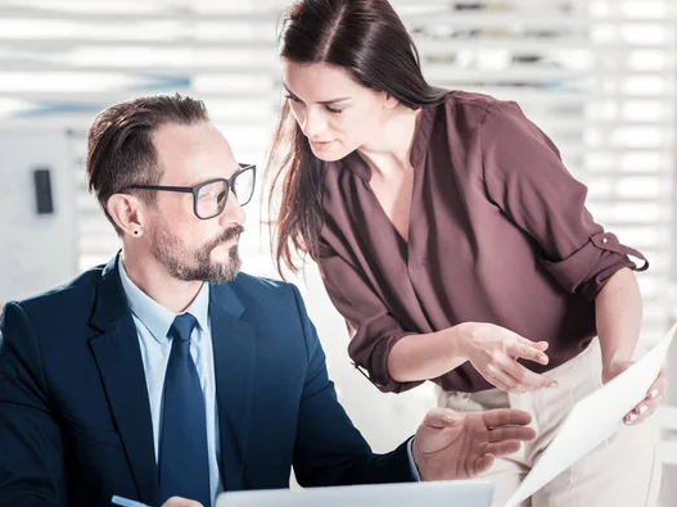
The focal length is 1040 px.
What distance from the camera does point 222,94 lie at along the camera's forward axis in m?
2.20

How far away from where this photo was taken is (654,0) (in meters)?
2.27

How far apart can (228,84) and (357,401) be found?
0.73 m

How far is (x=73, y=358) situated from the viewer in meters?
2.02

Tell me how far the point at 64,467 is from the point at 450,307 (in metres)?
0.83

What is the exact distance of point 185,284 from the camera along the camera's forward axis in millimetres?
2053

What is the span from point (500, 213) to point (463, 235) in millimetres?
86

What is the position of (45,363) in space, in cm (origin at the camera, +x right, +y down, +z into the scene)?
(-57, 21, 201)

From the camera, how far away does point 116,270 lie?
2072 mm

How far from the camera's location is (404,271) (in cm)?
209

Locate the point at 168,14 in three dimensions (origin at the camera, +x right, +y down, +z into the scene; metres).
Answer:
(-0.36, -0.51, 2.22)

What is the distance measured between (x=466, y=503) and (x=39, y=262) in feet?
3.65

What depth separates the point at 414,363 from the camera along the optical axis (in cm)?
215

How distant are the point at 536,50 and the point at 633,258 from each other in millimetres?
497

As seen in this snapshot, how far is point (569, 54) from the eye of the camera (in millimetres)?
2260

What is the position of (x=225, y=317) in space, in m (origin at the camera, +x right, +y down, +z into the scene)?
(-0.23, 0.13, 2.11)

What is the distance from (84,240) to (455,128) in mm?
818

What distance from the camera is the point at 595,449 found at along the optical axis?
2140mm
